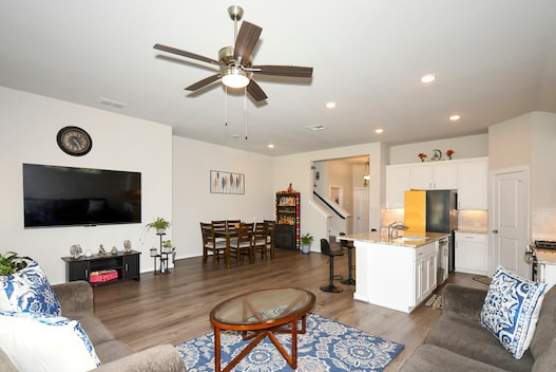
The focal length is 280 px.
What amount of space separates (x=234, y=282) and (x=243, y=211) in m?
3.47

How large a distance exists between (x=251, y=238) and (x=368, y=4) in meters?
5.19

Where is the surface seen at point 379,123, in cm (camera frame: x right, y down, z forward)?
(192, -118, 536)

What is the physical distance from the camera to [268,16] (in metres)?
2.34

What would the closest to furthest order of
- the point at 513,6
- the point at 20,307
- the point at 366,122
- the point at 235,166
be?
the point at 20,307 < the point at 513,6 < the point at 366,122 < the point at 235,166

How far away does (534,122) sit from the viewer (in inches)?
182

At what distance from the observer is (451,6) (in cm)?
222

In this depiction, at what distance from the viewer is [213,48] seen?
9.24ft

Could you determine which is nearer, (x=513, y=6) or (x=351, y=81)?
(x=513, y=6)

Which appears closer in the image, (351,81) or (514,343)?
(514,343)

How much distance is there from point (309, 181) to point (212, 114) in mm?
4099

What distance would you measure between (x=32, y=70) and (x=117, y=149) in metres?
1.80

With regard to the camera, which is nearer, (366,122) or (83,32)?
(83,32)

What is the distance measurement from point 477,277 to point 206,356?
530 centimetres

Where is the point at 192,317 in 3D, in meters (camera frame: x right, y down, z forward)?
(-1.03, 1.59, 3.22)

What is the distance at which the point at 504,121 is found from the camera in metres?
5.19

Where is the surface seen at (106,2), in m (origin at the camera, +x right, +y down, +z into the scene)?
(-1.34, -1.42, 2.18)

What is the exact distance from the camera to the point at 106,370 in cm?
107

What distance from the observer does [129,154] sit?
16.6 ft

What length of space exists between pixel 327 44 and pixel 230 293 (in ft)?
11.5

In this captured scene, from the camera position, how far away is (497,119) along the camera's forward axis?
5.14 meters

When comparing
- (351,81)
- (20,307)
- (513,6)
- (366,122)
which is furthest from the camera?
(366,122)

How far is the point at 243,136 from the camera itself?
21.2ft
